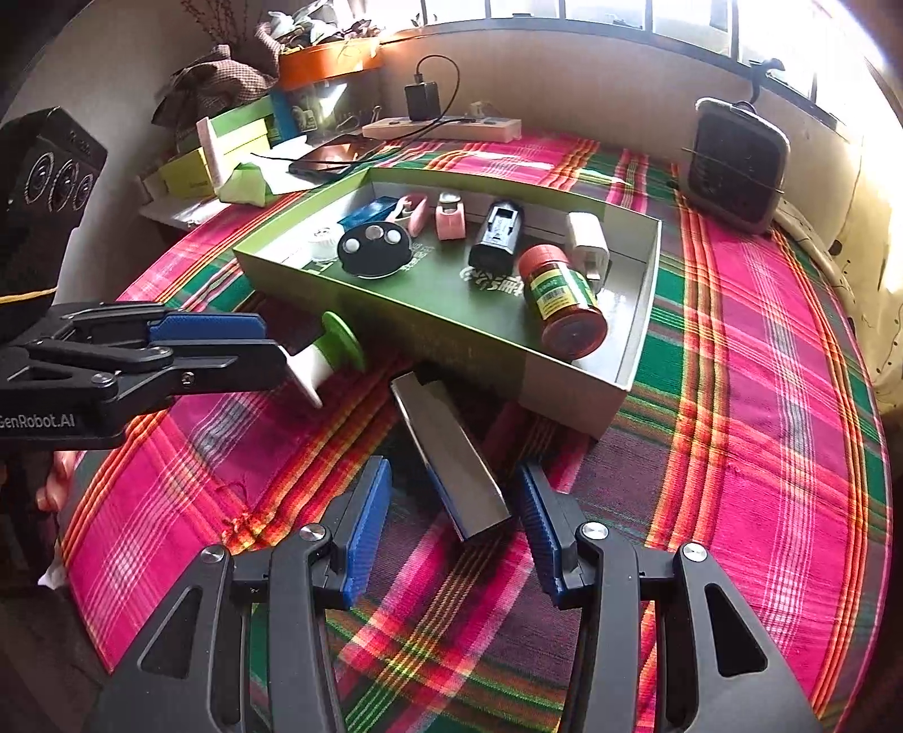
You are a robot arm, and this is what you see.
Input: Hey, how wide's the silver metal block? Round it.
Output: about 2 cm
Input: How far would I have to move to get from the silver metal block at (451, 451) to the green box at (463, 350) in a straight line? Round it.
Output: about 4 cm
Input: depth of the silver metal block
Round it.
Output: about 13 cm
